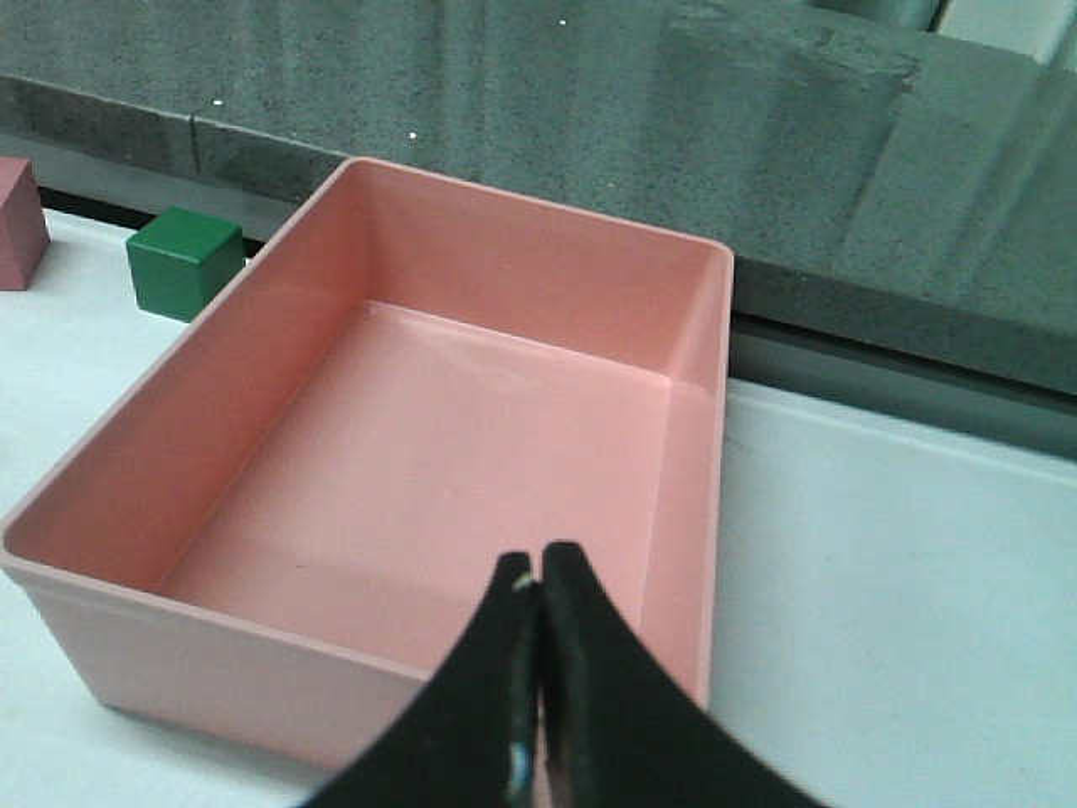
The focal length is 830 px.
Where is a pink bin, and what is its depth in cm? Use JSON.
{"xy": [456, 457], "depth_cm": 46.6}
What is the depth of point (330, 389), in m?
0.490
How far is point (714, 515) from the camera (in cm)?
33.5
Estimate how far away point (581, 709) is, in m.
0.074
